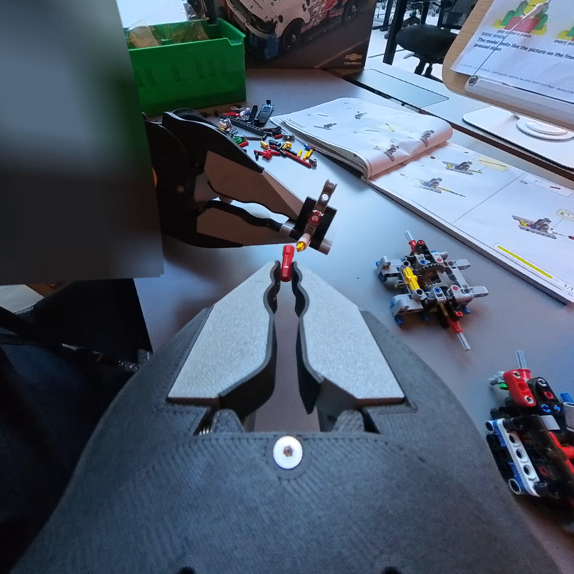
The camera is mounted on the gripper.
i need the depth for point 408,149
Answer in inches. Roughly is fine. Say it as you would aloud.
Fourteen inches
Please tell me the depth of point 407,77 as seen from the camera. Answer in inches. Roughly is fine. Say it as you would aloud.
Twenty-four inches
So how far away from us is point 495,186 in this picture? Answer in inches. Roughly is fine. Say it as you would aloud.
Thirteen inches
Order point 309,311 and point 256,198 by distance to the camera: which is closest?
Point 309,311
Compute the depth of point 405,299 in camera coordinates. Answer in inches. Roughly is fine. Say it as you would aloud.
Eight inches
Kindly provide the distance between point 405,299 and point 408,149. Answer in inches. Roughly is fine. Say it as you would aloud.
Eleven inches
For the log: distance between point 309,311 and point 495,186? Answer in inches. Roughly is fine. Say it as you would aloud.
Fifteen inches
